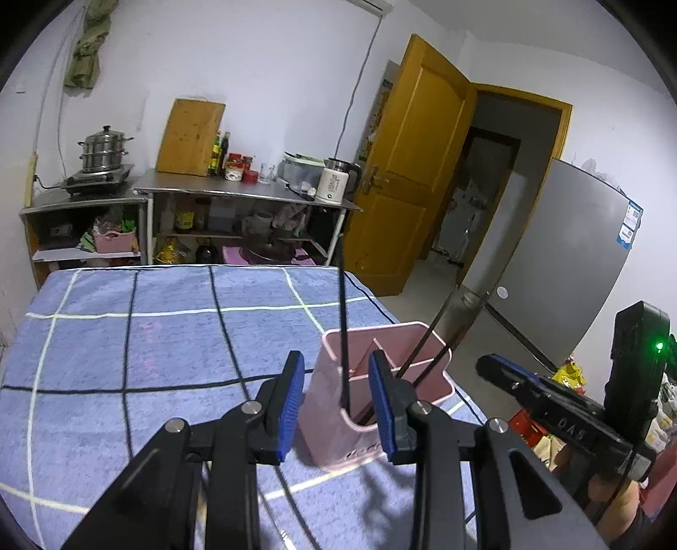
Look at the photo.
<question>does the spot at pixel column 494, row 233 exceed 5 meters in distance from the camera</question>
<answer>nope</answer>
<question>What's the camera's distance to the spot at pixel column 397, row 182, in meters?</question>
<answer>Roughly 1.548 meters from the viewpoint.</answer>
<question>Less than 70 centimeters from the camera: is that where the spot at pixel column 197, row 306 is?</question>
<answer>yep</answer>
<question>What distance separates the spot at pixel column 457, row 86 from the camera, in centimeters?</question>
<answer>I'd estimate 126.0 centimeters.</answer>
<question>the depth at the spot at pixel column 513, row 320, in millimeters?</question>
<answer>The camera is 948 millimeters from the spot at pixel column 513, row 320.</answer>
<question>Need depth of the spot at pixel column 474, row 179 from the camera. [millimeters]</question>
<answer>The spot at pixel column 474, row 179 sits about 3135 millimeters away.</answer>
